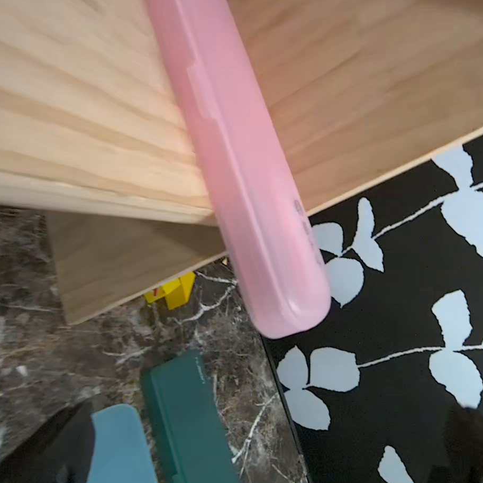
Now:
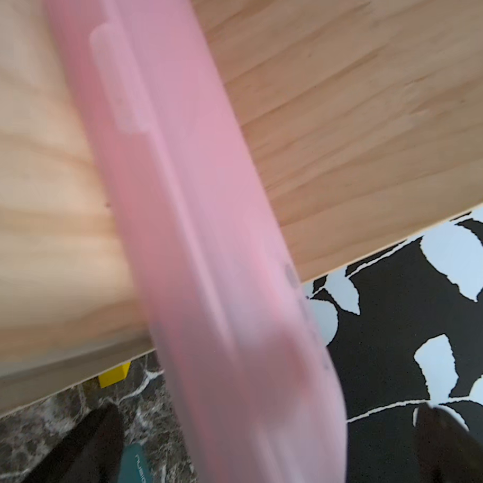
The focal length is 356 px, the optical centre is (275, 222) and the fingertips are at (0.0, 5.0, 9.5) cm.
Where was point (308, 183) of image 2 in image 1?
[312, 144]
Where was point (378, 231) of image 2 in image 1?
[357, 176]
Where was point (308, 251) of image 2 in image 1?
[311, 191]
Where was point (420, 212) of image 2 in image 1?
[385, 162]
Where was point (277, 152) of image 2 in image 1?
[292, 124]
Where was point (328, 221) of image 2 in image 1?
[324, 170]
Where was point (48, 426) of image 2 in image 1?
[135, 329]
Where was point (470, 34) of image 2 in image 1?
[423, 38]
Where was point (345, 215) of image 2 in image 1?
[335, 165]
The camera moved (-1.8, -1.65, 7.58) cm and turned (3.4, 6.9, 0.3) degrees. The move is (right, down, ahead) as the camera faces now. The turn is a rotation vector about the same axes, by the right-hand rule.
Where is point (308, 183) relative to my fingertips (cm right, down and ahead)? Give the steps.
Same point in image 1: (312, 144)
Lens distortion: small
Corrected for the turn = (312, 144) rotated by (-3.4, -6.9, -0.3) degrees = (268, 166)
Shift in x = 268 - 308 = -40 px
Pixels from centre = 268 - 275 = -7 px
Depth = (focal length · move right - pixels from centre · move ahead) / shift = (356 · (-1.8) - (-7) · 7.58) / (-40) = (-640.8 - (-53.06)) / (-40) = -587.74 / (-40) = 14.7 cm
Right of the camera = (x - centre x) · depth / focal length = (308 - 275) · 14.7 / 356 = 1.4 cm
Down from the camera = (y - centre y) · depth / focal length = (183 - 222) · 14.7 / 356 = -1.6 cm
From the fingertips = (right, down, depth) - fingertips = (1.4, -1.6, 14.7) - (0.0, 5.0, 9.5) = (1.4, -6.6, 5.2) cm
If I closed now, would that point be between the fingertips? no
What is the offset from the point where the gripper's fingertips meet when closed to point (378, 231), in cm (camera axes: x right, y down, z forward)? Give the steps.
Same point in image 1: (357, 176)
Lens distortion: small
Corrected for the turn = (357, 176) rotated by (-3.4, -6.9, -0.3) degrees = (312, 198)
Shift in x = 312 - 378 = -66 px
Pixels from centre = 312 - 275 = 37 px
Depth = (focal length · move right - pixels from centre · move ahead) / shift = (356 · (-1.8) - 37 · 7.58) / (-66) = (-640.8 - 280.46) / (-66) = -921.26 / (-66) = 14.0 cm
Right of the camera = (x - centre x) · depth / focal length = (378 - 275) · 14.0 / 356 = 4.1 cm
Down from the camera = (y - centre y) · depth / focal length = (231 - 222) · 14.0 / 356 = 0.4 cm
From the fingertips = (right, down, depth) - fingertips = (4.1, 0.4, 14.0) - (0.0, 5.0, 9.5) = (4.1, -4.6, 4.5) cm
If I closed now, would that point be between the fingertips? no
